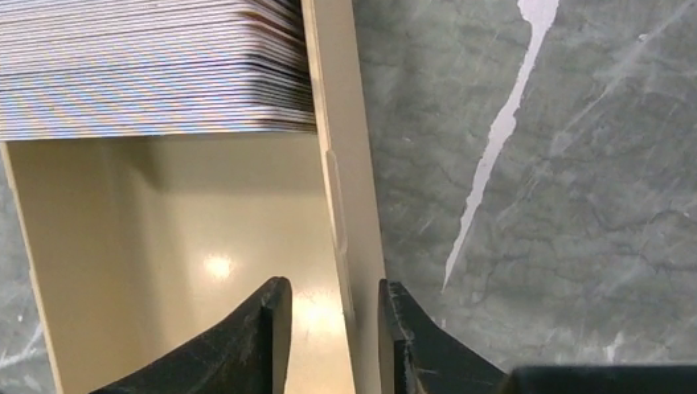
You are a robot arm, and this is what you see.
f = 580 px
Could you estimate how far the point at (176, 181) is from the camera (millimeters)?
197
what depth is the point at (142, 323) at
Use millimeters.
208
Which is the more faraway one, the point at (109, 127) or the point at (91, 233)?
point at (91, 233)
